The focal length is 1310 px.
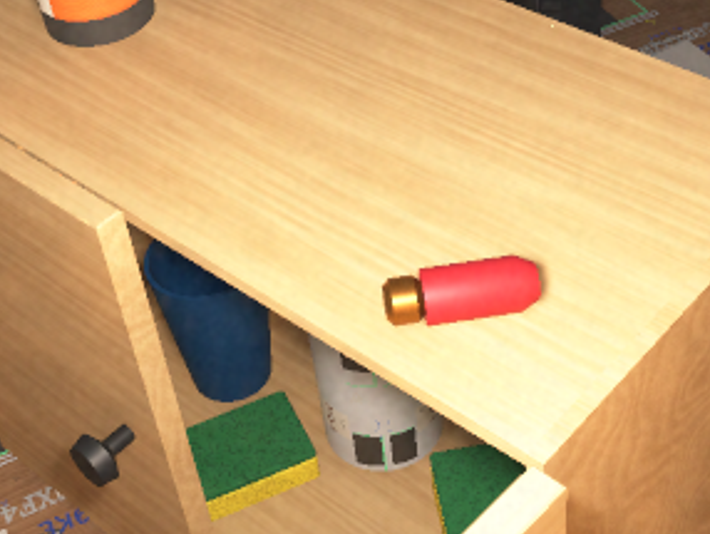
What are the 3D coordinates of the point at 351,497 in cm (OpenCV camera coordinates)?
(-0.2, 13.9, 79.4)

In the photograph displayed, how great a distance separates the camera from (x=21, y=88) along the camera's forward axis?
60.7 centimetres

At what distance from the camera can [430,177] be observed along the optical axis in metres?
0.535

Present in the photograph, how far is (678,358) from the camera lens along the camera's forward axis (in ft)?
1.600

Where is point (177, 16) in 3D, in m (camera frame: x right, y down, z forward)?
(-0.087, -0.123, 0.638)

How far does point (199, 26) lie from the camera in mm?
630

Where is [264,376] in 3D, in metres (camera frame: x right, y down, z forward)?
(-0.059, 0.071, 0.857)

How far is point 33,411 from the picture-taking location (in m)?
0.753

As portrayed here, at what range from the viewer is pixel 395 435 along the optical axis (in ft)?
2.547

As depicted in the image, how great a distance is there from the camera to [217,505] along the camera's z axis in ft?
2.561

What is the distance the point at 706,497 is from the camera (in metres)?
0.600

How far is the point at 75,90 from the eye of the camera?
0.602 metres
